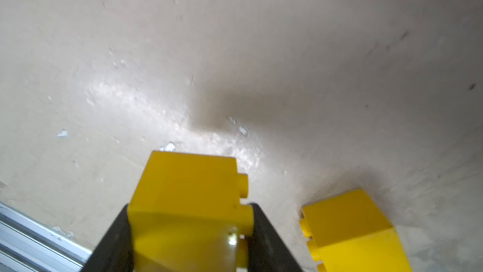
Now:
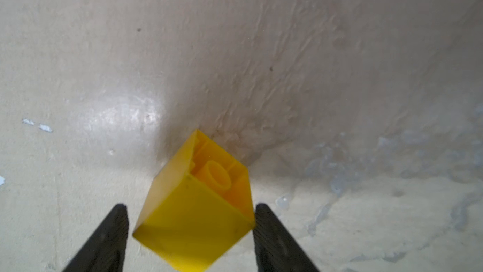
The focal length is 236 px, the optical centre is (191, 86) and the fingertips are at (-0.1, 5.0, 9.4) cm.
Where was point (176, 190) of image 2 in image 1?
[377, 234]
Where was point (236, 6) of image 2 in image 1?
[443, 128]
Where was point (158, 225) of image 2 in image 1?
[348, 249]
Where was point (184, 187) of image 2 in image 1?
[386, 236]
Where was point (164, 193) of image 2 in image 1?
[370, 231]
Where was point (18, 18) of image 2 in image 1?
[283, 52]
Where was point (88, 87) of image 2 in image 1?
[301, 121]
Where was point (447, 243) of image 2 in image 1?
out of view
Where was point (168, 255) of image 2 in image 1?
[334, 271]
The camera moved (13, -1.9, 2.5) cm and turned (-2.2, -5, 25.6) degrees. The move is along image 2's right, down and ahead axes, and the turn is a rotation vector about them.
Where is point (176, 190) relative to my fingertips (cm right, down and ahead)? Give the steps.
Match in image 1: (377, 234)
Lens distortion: small
Without the rotation = (377, 234) rotated by (2.2, 5, -25.6) degrees = (458, 129)
Disparity in x = 458 - 176 = 282 px
Pixels from centre = 458 - 191 = 267 px
Depth = (focal length · move right - pixels from centre · move ahead) / disparity = (236 · 13 - 267 · 2.5) / 282 = (3068 - 667.5) / 282 = 2400.5 / 282 = 8.5 cm
Right of the camera ≈ -0.5 cm
Down from the camera ≈ 3.5 cm
Offset = (right, down, depth) - fingertips = (-0.5, 3.5, 8.5) - (-0.1, 5.0, 9.4) = (-0.4, -1.5, -0.9) cm
Between the fingers? maybe
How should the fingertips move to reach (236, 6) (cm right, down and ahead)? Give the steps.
Match in image 1: (443, 128)
Lens distortion: small
Without the rotation = (443, 128) rotated by (2.2, 5, -25.6) degrees = (483, -7)
Disparity in x = 483 - 236 = 247 px
Pixels from centre = 483 - 191 = 292 px
Depth = (focal length · move right - pixels from centre · move ahead) / disparity = (236 · 13 - 292 · 2.5) / 247 = (3068 - 730) / 247 = 2338 / 247 = 9.5 cm
Right of the camera ≈ 1.8 cm
Down from the camera ≈ -3.0 cm
Offset = (right, down, depth) - fingertips = (1.8, -3.0, 9.5) - (-0.1, 5.0, 9.4) = (1.9, -8.0, 0.1) cm
Between the fingers? no
